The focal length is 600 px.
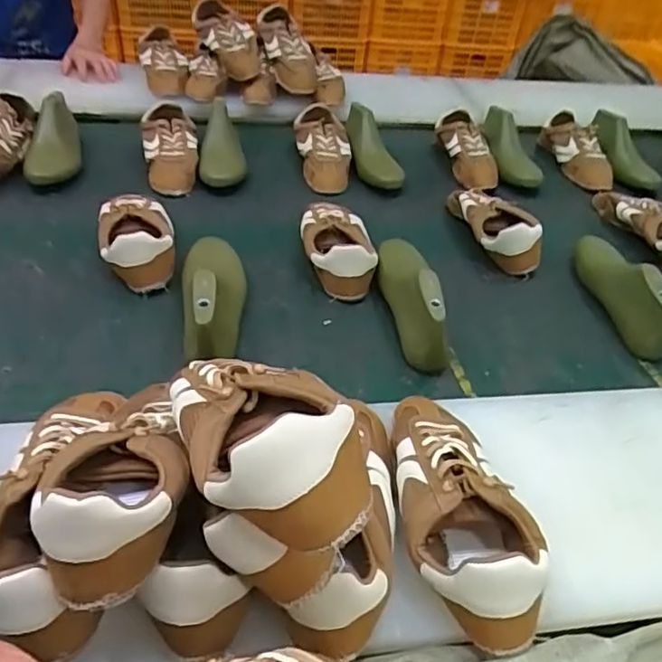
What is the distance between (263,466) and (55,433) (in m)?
0.266

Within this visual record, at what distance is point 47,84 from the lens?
1254mm

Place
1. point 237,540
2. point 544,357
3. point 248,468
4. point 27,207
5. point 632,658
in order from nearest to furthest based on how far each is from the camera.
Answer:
point 248,468 → point 237,540 → point 632,658 → point 544,357 → point 27,207

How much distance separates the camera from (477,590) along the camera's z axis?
0.435m

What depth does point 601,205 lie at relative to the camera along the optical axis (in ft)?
3.758

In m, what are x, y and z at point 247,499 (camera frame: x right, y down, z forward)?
(-0.046, 0.093, 0.332)

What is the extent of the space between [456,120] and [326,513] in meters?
1.073

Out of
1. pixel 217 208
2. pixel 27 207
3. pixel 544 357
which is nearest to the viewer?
pixel 544 357

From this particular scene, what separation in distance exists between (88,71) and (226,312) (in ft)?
2.668

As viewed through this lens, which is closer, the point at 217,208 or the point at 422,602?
the point at 422,602

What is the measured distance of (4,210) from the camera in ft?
2.998

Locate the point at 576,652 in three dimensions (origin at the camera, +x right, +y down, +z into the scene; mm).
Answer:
(189, 247, 463)

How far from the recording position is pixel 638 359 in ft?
2.655

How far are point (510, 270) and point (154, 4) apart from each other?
6.439 feet

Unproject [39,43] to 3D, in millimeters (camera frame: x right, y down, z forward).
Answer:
(-652, -641, 1344)

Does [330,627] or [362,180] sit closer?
[330,627]

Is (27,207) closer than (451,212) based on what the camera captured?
Yes

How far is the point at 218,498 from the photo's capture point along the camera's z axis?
1.138 ft

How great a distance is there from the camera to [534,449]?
63.0 centimetres

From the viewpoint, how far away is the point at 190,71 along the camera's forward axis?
3.929 ft

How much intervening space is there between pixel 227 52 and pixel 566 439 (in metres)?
0.994

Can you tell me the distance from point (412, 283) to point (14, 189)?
0.656 m

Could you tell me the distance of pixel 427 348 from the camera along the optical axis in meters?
0.734
